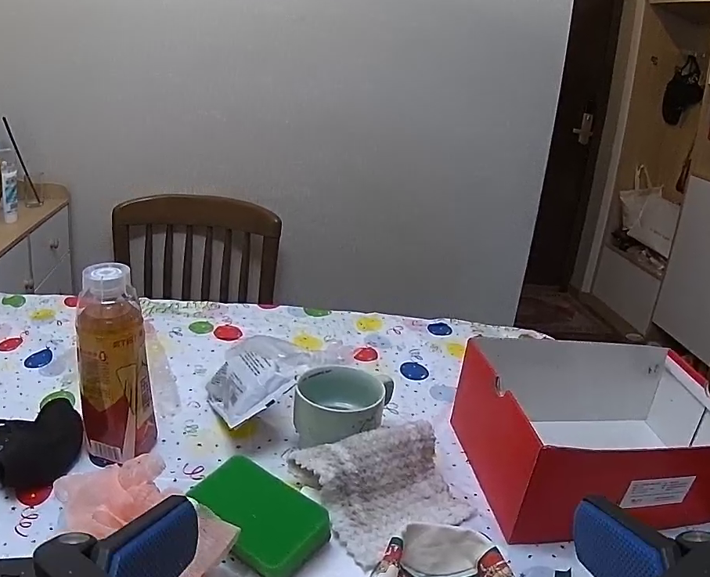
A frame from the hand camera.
1. Which would the camera see as farther away: the spot at <185, 73> or the spot at <448, 404>?
the spot at <185, 73>
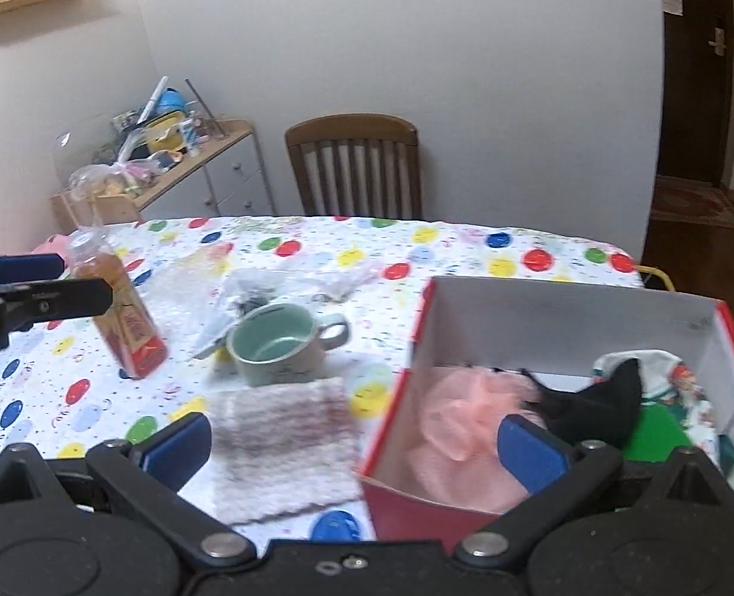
2. Which would the camera see as farther away: the spot at <86, 129> or the spot at <240, 132>?
the spot at <240, 132>
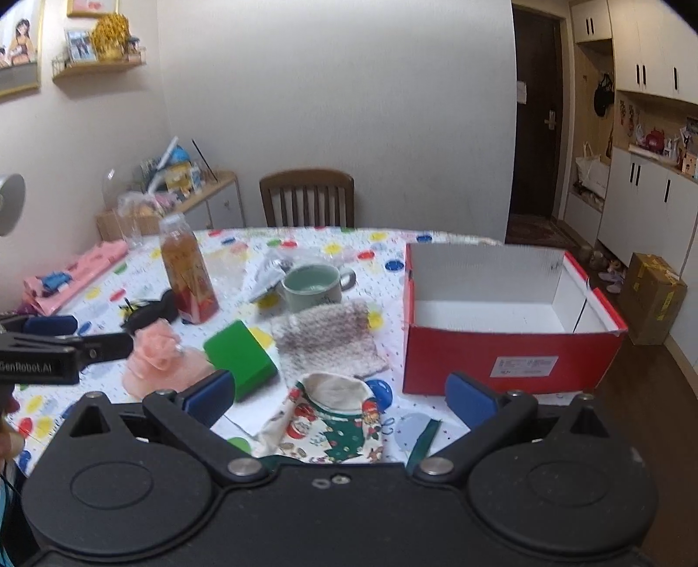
3. Which would the camera see as farther away: the spot at <532, 374> or the spot at <595, 210>?
the spot at <595, 210>
